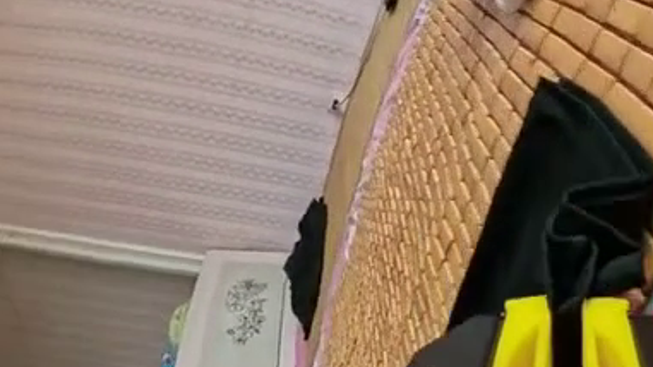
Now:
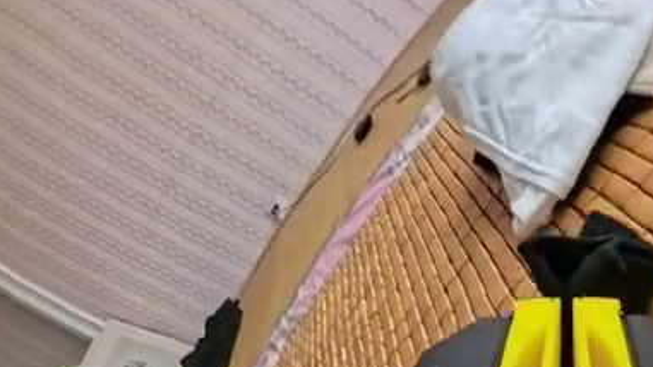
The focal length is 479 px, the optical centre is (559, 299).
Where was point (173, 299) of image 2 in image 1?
[263, 215]
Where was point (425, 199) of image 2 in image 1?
[444, 28]
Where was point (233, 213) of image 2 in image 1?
[297, 119]
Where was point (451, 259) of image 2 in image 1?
[466, 67]
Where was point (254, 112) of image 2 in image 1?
[289, 20]
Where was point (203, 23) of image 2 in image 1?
out of view
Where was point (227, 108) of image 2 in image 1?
[262, 25]
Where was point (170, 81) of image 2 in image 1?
[200, 20]
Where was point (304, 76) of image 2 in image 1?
out of view
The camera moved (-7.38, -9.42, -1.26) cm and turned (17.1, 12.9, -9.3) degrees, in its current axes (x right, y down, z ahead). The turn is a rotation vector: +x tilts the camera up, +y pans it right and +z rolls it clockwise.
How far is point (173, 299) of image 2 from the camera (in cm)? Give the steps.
Match in image 1: (263, 215)
Lens distortion: too large to triangulate
Estimated depth ≈ 173.5 cm
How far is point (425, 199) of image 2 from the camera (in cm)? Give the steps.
Match in image 1: (444, 28)
Lens distortion: too large to triangulate
Estimated depth ≈ 74.4 cm
